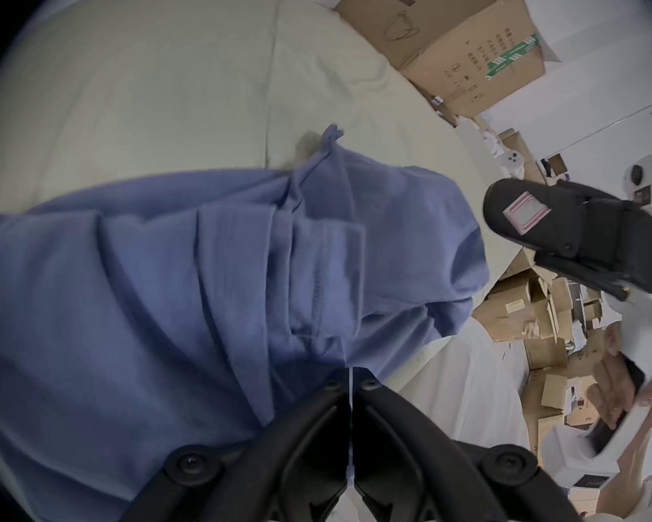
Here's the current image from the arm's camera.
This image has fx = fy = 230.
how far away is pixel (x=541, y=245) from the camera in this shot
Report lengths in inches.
Around 3 in

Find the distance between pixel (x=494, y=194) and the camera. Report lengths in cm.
Around 10 cm

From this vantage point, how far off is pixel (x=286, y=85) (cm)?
Around 20 cm

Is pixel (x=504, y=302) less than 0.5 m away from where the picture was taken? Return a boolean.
False

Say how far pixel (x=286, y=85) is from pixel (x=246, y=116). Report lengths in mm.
Around 82 mm

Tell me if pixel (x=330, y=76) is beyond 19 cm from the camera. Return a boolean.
True

